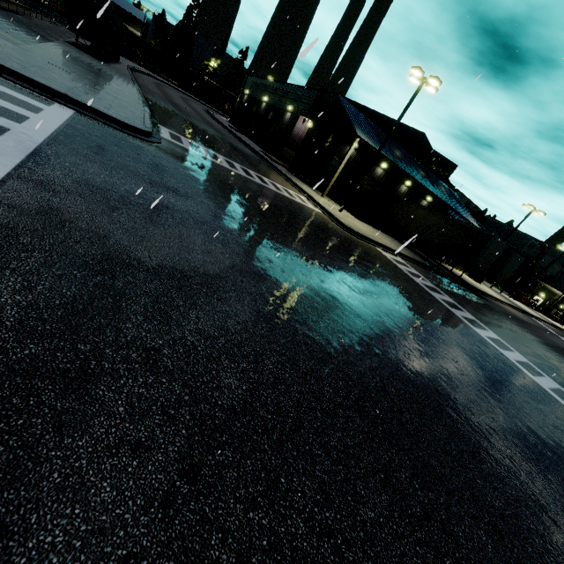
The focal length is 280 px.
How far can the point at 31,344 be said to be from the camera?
2.61m

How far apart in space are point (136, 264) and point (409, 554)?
15.9ft

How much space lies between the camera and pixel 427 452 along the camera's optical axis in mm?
4199

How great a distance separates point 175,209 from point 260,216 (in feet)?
12.8

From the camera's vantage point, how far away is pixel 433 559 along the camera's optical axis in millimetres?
2875

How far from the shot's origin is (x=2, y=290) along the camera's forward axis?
114 inches

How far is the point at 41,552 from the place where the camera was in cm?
167

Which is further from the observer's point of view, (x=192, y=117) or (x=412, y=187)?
(x=412, y=187)

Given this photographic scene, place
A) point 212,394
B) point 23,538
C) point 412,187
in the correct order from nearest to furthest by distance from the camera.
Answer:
point 23,538 < point 212,394 < point 412,187

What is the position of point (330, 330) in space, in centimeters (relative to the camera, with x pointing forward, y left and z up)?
(578, -98, -100)

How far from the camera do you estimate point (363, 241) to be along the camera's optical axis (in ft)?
58.5

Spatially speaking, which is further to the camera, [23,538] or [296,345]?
[296,345]

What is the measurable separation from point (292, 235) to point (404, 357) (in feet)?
18.6

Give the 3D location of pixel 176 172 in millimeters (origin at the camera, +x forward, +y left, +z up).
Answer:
(9500, 3548, 3696)

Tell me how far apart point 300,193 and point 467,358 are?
1623 cm

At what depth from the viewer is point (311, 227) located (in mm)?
13203

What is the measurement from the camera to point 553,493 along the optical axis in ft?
16.5

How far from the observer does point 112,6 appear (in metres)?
60.1

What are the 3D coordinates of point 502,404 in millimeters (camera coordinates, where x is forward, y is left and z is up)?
(7223, -5654, -3149)

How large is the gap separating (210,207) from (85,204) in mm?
3637

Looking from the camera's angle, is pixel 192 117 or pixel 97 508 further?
pixel 192 117

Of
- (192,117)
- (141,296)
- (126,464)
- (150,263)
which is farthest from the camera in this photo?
(192,117)

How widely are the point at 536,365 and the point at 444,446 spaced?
43.0ft
